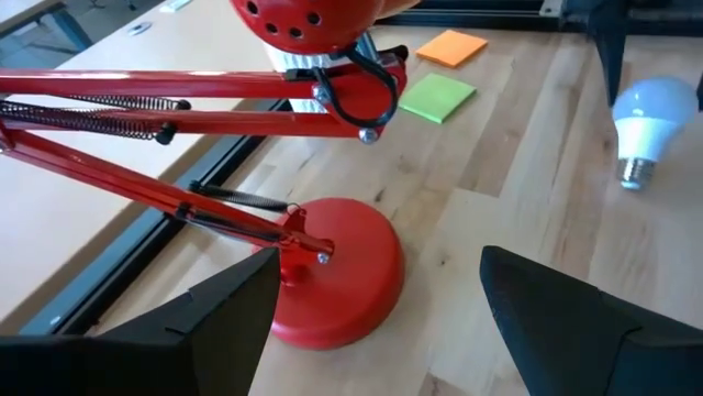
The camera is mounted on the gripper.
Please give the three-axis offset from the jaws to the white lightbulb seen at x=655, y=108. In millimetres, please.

right by 242 mm / up by 27 mm / forward by 208 mm

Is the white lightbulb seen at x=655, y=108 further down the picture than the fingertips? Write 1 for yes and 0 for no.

0

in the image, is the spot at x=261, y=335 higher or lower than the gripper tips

lower

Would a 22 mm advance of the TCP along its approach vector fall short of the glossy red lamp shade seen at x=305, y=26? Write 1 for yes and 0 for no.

1

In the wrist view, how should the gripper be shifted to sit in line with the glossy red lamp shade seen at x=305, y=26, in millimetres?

left by 29 mm / up by 71 mm

